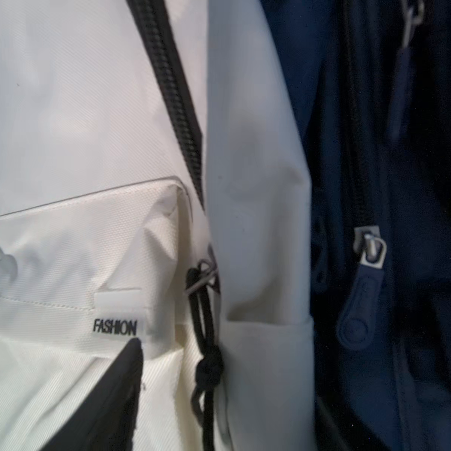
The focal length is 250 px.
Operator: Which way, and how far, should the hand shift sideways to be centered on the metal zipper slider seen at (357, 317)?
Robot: Right: 5.2 centimetres
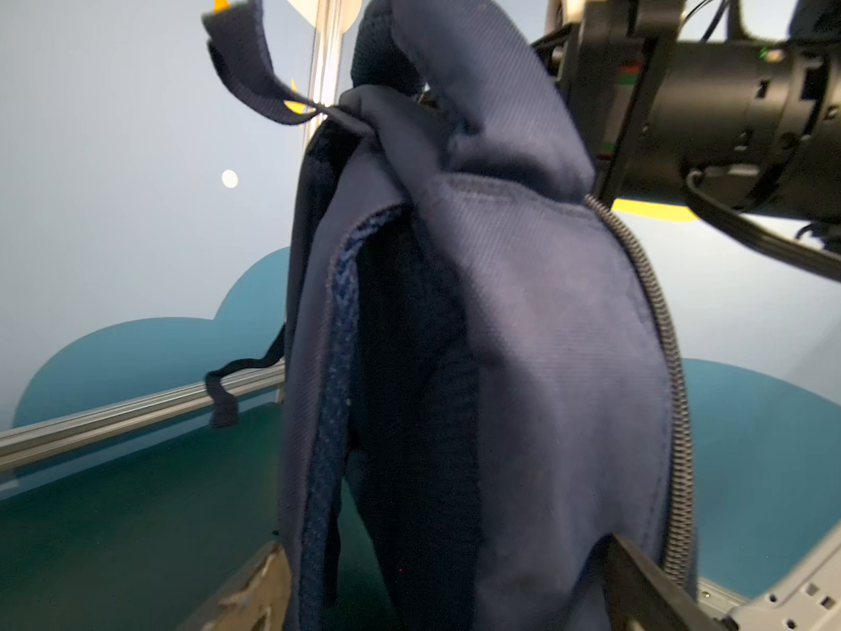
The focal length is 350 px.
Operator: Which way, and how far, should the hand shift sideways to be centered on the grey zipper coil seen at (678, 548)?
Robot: Right: 5.5 centimetres
